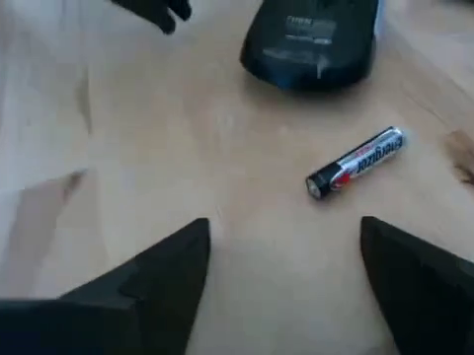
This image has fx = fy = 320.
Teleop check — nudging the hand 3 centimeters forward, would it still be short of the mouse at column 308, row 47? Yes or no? Yes.
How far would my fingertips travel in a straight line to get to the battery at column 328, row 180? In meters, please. Looks like 0.024 meters.
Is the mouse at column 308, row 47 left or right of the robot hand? Going by the photo, right.
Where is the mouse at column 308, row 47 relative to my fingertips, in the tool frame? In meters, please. The gripper should go 0.010 meters right, 0.060 meters up and 0.052 meters forward.
